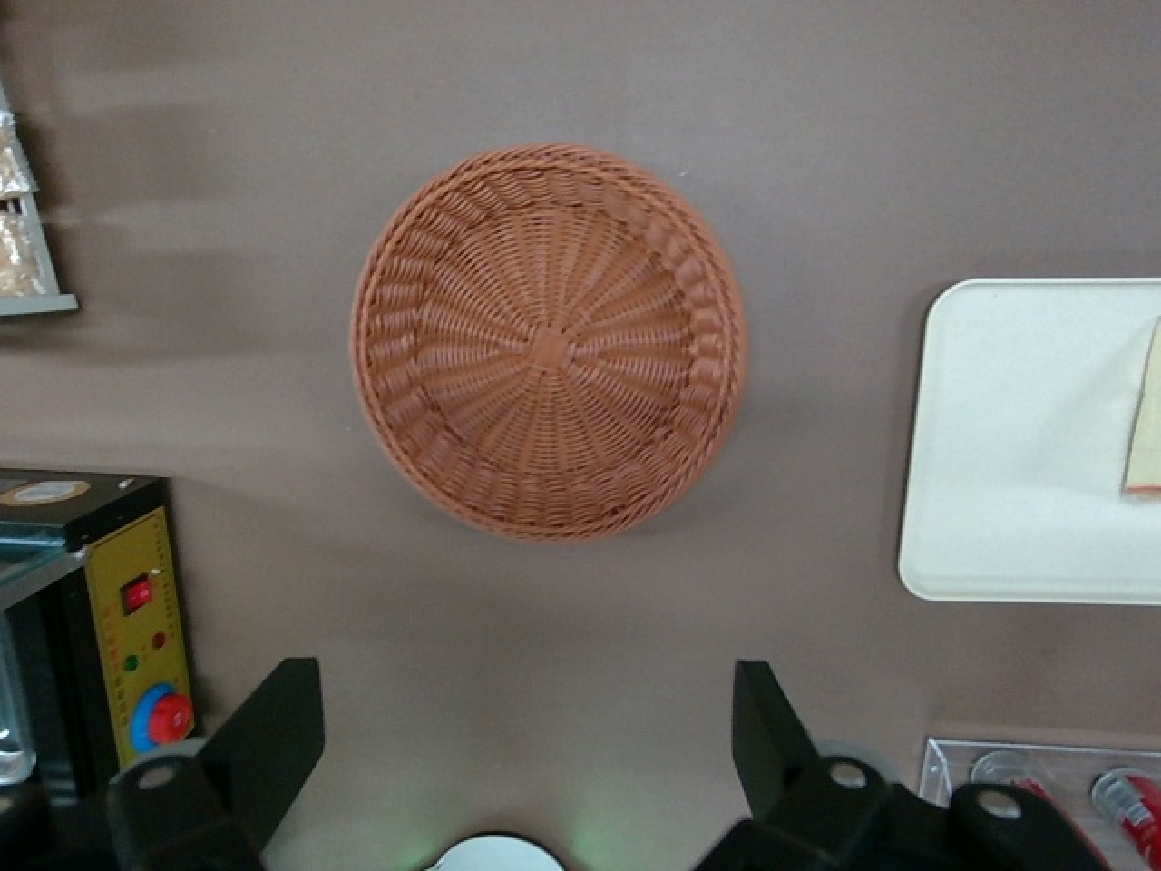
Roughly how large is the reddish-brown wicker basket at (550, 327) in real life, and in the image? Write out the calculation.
Actual span ≈ 28.6 cm
Edges: (548, 146), (548, 538)
Span in pixels = 538 - 146 = 392 px
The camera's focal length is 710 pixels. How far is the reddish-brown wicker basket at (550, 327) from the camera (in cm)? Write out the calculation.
Depth = focal length · actual span / span in pixels = 710 · 28.6 / 392 = 51.8 cm
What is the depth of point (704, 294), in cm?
51.1
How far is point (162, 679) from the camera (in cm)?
62.4
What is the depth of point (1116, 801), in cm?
60.6
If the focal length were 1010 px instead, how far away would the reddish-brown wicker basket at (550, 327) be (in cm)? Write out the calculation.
Depth = focal length · actual span / span in pixels = 1010 · 28.6 / 392 = 73.7 cm
